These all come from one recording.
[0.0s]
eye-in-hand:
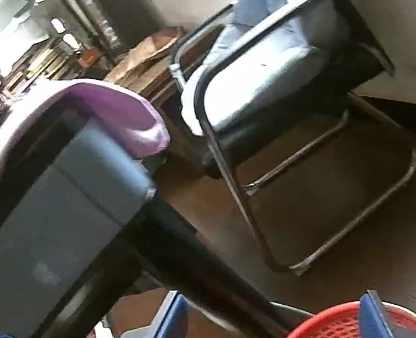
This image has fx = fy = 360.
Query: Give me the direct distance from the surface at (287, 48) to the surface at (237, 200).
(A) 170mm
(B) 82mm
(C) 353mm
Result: C
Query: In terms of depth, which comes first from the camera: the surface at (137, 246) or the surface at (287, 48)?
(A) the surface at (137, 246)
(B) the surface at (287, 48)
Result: A
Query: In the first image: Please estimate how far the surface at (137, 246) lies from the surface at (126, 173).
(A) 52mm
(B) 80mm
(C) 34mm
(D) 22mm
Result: B
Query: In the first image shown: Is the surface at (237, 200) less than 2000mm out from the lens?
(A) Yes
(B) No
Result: A
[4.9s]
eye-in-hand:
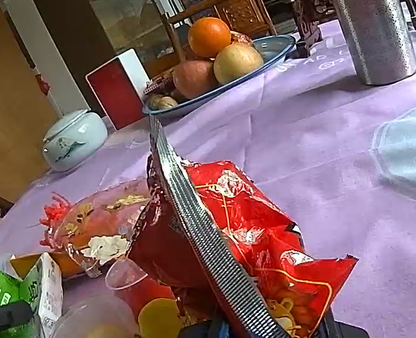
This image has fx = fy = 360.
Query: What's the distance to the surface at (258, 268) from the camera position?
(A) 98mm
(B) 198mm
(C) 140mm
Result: A
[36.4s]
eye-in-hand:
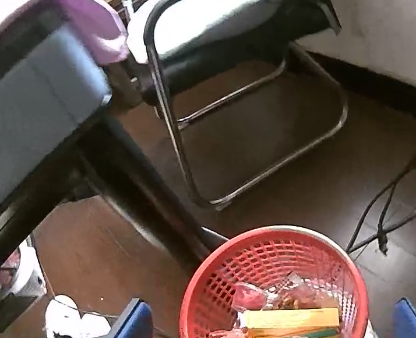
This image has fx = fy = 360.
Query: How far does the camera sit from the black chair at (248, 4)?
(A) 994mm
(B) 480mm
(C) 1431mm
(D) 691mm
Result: D
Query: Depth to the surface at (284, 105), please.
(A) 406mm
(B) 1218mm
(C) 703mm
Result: B
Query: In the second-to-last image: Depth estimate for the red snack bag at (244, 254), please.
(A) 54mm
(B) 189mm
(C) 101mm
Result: C
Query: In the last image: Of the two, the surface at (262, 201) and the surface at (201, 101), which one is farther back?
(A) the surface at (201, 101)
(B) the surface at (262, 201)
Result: A
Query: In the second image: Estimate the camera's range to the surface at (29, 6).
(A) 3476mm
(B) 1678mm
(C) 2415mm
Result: C
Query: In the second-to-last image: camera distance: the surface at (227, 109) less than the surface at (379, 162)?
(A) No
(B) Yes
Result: A
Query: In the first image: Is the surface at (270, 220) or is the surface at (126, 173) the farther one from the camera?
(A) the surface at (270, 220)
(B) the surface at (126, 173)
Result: A
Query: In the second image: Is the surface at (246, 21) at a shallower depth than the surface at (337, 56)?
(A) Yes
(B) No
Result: B
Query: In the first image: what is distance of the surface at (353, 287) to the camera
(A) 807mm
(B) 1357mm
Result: A
